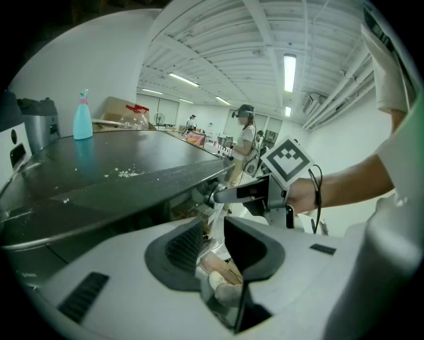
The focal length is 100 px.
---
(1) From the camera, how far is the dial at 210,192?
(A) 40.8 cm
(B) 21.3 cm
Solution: (B)
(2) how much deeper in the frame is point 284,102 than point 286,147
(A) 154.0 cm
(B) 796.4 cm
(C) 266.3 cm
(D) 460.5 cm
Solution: (C)
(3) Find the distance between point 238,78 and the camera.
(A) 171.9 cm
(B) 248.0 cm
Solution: (B)
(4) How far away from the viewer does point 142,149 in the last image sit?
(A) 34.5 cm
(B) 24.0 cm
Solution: (B)
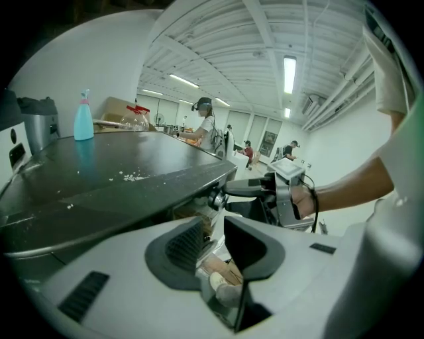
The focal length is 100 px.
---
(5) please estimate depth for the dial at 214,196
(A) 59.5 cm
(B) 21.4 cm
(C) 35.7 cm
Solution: (B)
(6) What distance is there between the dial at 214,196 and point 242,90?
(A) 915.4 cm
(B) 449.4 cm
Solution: (B)
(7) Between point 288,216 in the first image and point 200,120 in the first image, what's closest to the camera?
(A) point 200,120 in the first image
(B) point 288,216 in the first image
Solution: (B)
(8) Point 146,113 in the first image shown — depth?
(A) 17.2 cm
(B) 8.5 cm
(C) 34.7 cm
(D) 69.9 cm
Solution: (D)
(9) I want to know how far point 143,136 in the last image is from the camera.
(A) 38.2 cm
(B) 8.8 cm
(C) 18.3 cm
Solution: (A)
